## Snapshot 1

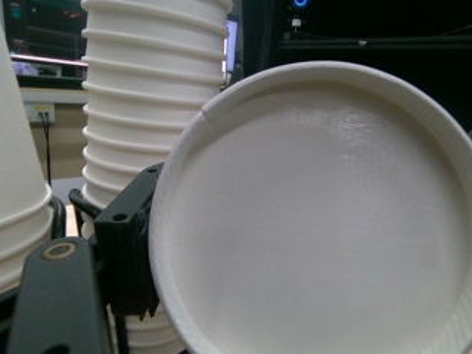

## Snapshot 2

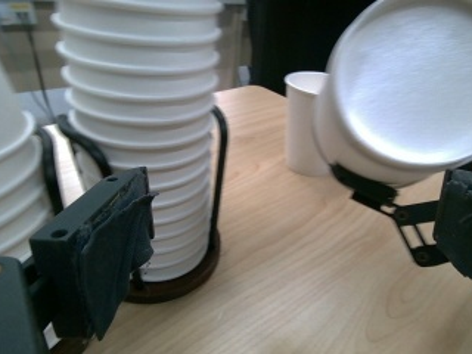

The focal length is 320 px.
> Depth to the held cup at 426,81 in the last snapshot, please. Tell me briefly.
The depth is 12.1 centimeters.
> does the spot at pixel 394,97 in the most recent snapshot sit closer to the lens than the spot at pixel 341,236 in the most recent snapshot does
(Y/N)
Y
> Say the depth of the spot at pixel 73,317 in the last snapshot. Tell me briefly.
I'd say 6.8 centimeters.
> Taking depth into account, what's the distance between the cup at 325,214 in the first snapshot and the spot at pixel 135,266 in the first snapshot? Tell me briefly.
About 4.6 centimeters, straight-line.
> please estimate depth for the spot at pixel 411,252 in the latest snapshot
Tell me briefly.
16.0 centimeters or so.
